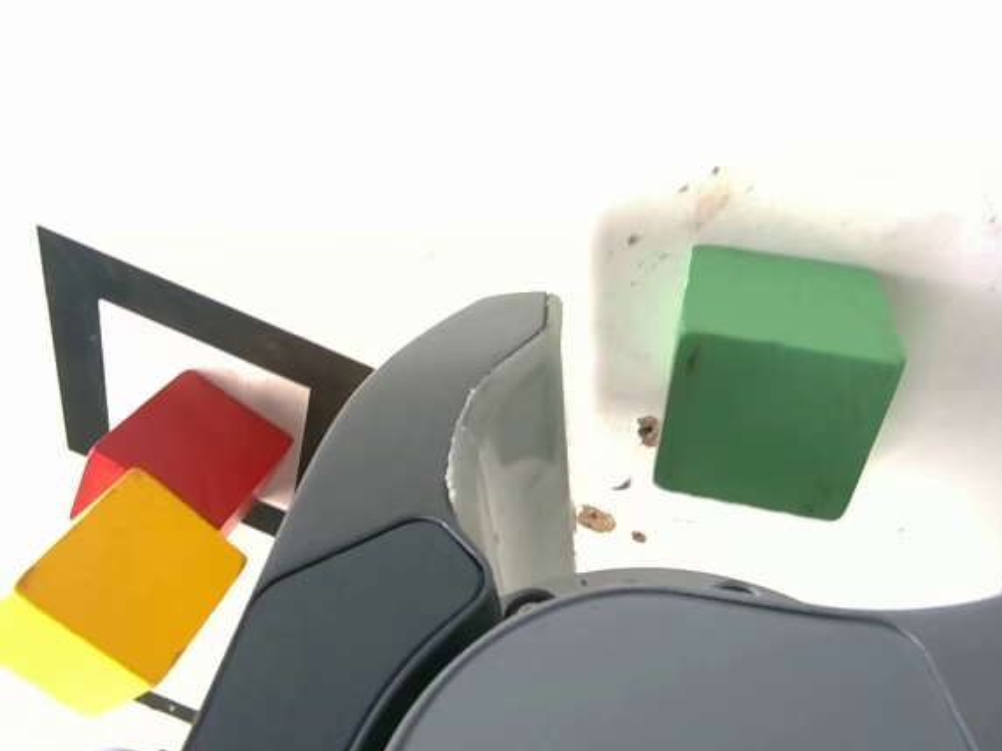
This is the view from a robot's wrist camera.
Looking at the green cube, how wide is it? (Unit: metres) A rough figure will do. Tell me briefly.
About 0.04 meters across.
